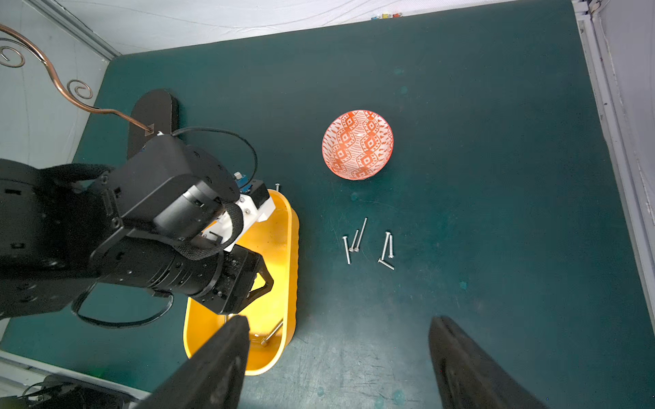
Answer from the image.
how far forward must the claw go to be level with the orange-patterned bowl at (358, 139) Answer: Roughly 36.2cm ahead of the tips.
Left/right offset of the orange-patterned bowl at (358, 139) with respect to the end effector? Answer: From here, 4.4cm to the right.
